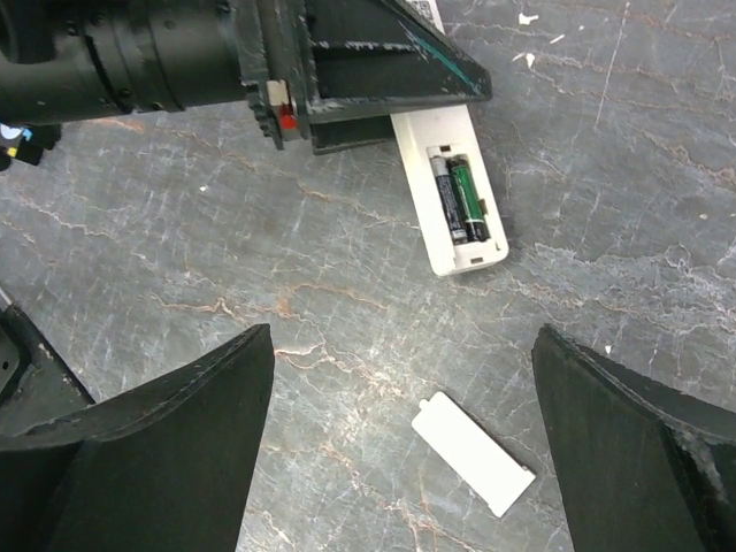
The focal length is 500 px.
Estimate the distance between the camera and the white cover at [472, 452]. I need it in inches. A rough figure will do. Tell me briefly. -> About 9in from the camera.
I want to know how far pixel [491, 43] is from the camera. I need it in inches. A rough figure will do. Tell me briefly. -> About 11in from the camera.
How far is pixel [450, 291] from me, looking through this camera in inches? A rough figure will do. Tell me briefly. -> Approximately 10in.
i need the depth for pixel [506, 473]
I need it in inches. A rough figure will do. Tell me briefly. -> Roughly 9in from the viewpoint.
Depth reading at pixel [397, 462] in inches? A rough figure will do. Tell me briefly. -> Looks like 10in.
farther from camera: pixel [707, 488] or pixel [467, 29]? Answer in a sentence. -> Pixel [467, 29] is farther.
